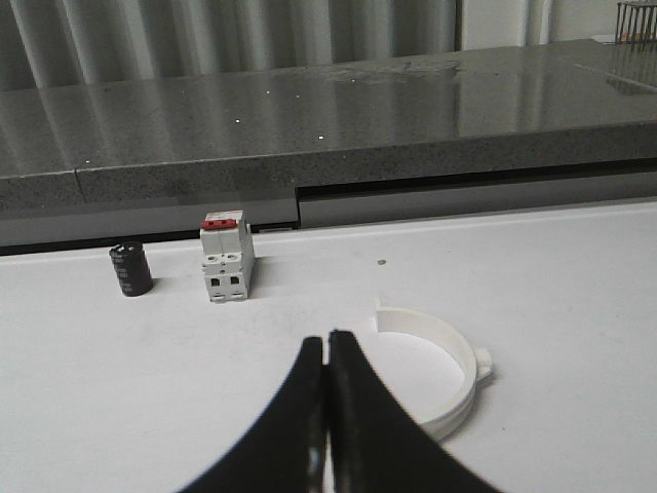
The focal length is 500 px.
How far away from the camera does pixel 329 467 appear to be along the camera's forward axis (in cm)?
9.1

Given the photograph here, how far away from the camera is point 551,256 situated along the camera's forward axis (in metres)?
0.49

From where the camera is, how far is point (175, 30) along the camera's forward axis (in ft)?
3.34

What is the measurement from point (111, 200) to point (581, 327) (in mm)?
473

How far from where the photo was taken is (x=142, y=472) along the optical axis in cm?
31.1

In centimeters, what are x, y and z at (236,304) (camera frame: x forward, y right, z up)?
(46.5, -8.1, -6.4)

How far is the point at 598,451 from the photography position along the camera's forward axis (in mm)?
295

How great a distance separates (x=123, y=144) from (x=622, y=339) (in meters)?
0.56

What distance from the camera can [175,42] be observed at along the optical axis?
3.375ft

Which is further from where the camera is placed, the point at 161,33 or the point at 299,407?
the point at 161,33

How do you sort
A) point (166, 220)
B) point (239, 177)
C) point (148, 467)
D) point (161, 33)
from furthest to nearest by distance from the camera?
point (161, 33) > point (166, 220) > point (239, 177) > point (148, 467)

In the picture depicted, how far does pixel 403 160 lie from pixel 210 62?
63.5 centimetres

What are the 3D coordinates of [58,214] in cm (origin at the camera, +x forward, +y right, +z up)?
(57.4, -30.1, 2.3)

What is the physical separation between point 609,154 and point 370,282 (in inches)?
11.75

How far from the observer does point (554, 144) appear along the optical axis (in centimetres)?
53.6

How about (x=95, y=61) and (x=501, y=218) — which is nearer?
(x=501, y=218)

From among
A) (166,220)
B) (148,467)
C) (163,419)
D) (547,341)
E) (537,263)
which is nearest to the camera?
(148,467)

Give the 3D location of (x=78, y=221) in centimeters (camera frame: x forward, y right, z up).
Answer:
(58.0, -28.1, 1.5)

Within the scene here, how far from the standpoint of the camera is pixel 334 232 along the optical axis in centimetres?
57.6

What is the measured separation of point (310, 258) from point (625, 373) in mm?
293

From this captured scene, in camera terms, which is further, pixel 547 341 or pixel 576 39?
pixel 576 39

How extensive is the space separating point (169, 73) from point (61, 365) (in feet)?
2.55

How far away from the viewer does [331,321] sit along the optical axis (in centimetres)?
42.9
